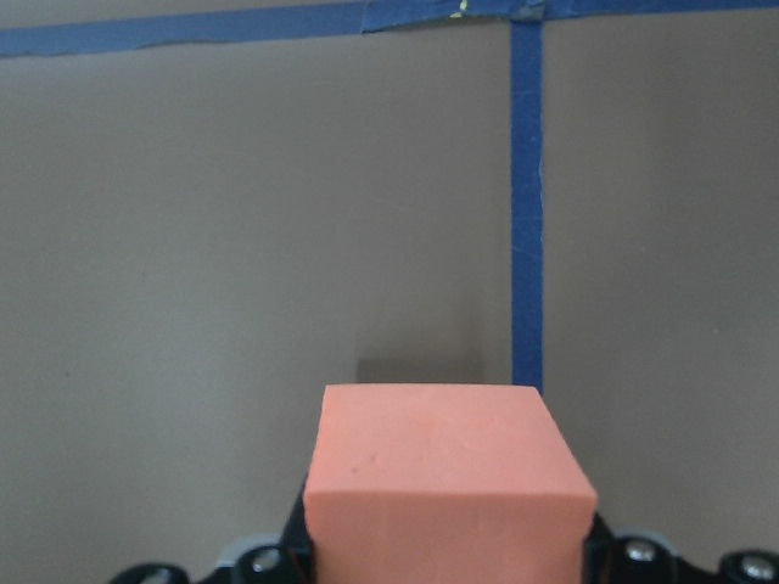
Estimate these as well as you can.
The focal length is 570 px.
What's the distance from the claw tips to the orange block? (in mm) 38 millimeters.
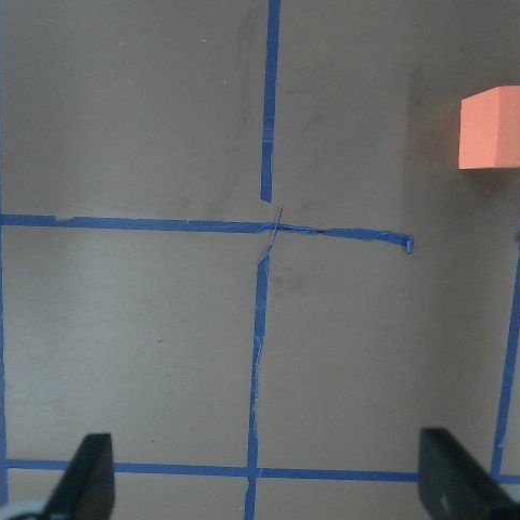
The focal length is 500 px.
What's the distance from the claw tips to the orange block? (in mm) 345 millimeters.
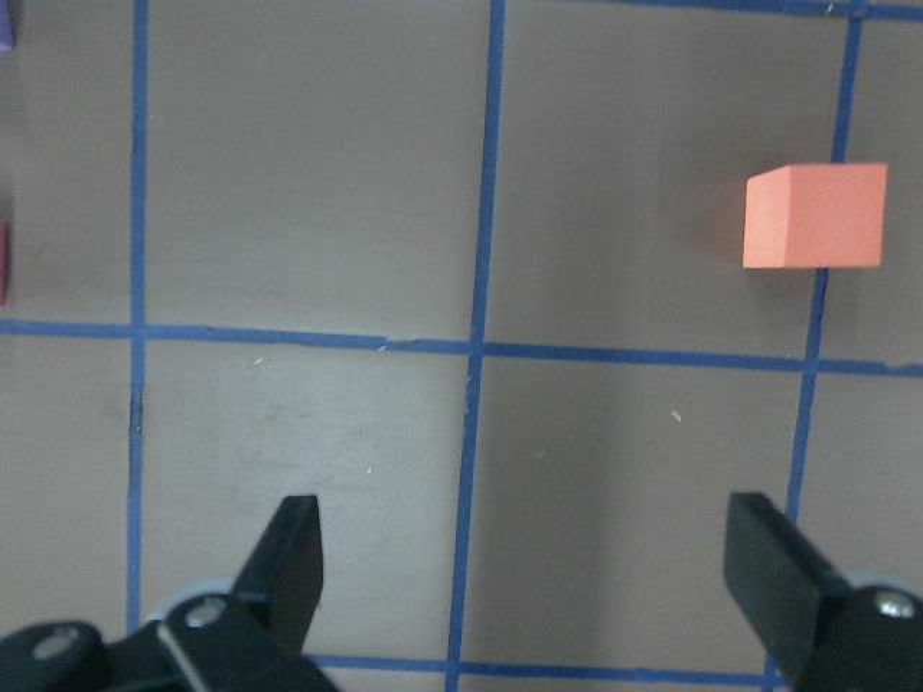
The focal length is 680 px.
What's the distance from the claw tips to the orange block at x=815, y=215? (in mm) 336 millimeters.
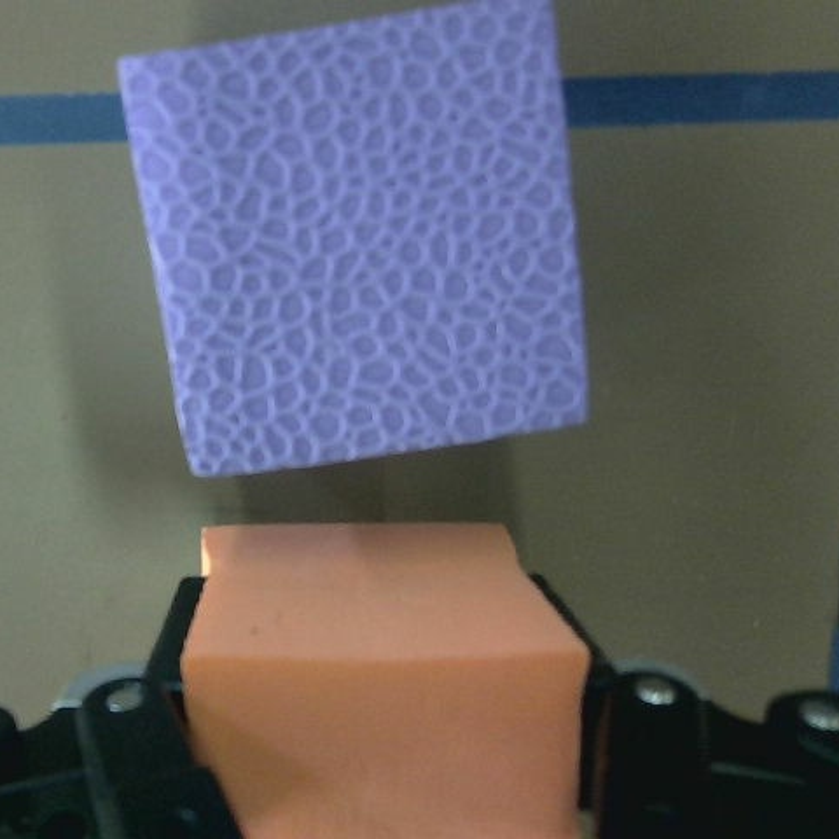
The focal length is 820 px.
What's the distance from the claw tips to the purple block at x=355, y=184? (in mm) 85 millimeters.
